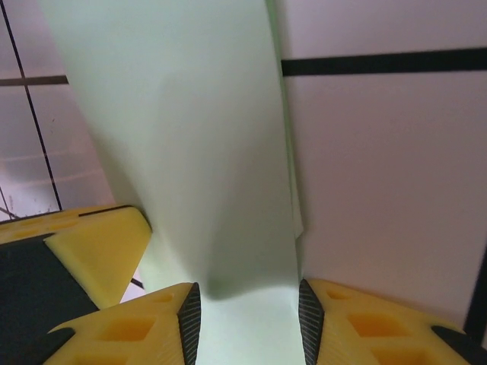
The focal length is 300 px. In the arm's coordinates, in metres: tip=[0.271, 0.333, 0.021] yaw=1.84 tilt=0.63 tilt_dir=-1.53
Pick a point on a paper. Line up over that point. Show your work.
Paper: pixel (175, 79)
Going straight down, the gripper lands at: (267, 279)
Error right in the picture: about -0.032 m
Error up in the picture: about 0.064 m
Picture right, in the arm's axes = (cos(yaw), sin(yaw)) = (cos(1.84), sin(1.84)) = (-0.266, 0.964)
Picture up, in the arm's axes = (-sin(yaw), cos(yaw)) = (-0.964, -0.266)
Move = error right * picture right + error up * picture up = -0.032 * (-0.266, 0.964) + 0.064 * (-0.964, -0.266) = (-0.053, -0.048) m
Goal = tip + move = (0.271, 0.333) + (-0.053, -0.048) = (0.218, 0.285) m
Length of the move = sqrt((-0.053)^2 + (-0.048)^2) = 0.072 m
Lined up already (within 0.02 m)? 0.072 >= 0.02, so no
